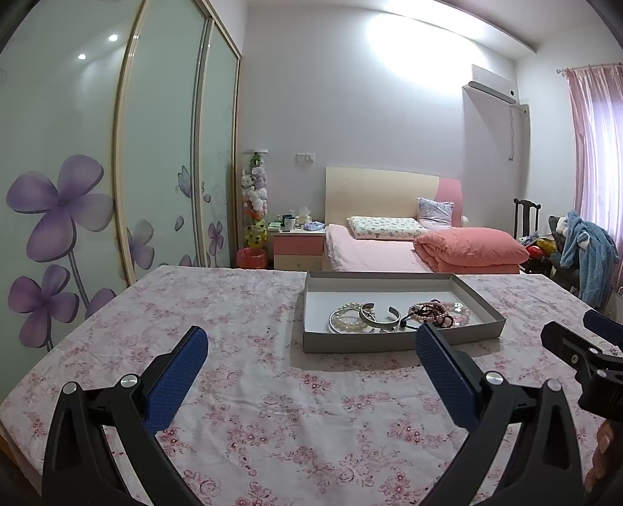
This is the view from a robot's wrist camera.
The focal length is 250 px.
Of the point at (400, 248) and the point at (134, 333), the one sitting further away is the point at (400, 248).
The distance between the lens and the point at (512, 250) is 1.20 m.
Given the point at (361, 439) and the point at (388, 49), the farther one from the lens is the point at (388, 49).
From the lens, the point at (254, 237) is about 2.28 m away.
